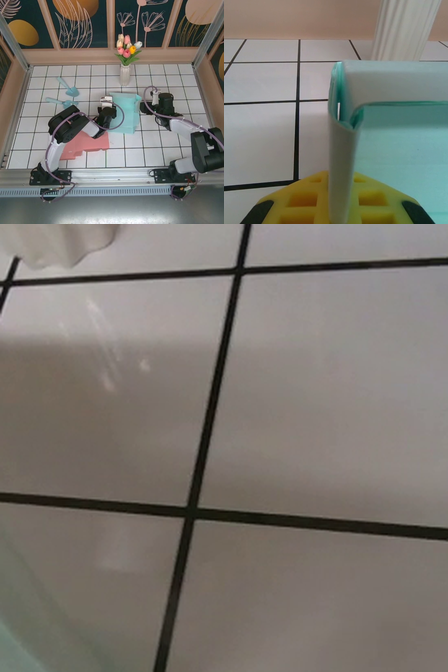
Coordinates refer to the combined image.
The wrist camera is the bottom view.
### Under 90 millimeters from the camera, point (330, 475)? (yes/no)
No

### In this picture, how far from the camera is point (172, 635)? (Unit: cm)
18.5 centimeters

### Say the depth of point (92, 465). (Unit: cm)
21.9 centimeters

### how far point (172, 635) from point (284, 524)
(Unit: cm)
4.7 centimeters

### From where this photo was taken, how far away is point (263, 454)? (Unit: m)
0.211 meters

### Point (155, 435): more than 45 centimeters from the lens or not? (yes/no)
No

